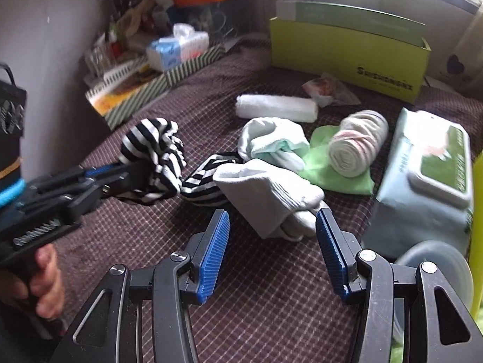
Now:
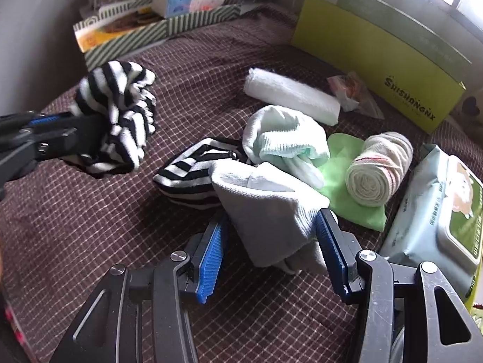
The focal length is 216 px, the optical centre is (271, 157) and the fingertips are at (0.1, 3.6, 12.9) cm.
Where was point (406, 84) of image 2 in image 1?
[376, 67]
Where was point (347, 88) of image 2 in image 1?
[319, 88]
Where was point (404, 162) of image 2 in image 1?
[374, 131]
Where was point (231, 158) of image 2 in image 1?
[230, 163]
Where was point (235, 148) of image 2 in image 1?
[234, 156]
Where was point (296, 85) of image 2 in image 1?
[276, 99]
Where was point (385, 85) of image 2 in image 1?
[359, 74]
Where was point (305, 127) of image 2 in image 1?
[282, 127]
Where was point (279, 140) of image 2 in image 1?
[263, 141]
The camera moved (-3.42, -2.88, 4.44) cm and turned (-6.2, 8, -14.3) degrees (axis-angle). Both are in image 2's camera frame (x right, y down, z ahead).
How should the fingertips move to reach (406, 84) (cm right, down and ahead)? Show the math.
In image 1: (376, 67)
Lens distortion: too large to triangulate
Depth by eye: about 24.7 cm
Right of the camera: about 19.0 cm
Down from the camera: about -10.3 cm
From the fingertips = (right, down, depth) - fingertips = (19.0, -10.3, 24.7) - (0.1, 3.6, 12.9) = (18.9, -13.9, 11.8) cm
Is that point where the fingertips would close? no
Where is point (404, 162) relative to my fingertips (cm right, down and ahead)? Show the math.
In image 1: (374, 131)
Lens distortion: too large to triangulate
Depth by eye: about 15.9 cm
Right of the camera: about 11.4 cm
Down from the camera: about 0.4 cm
From the fingertips = (right, down, depth) - fingertips = (11.4, 0.4, 15.9) - (0.1, 3.6, 12.9) = (11.3, -3.2, 3.0) cm
Is that point where the fingertips would close? no
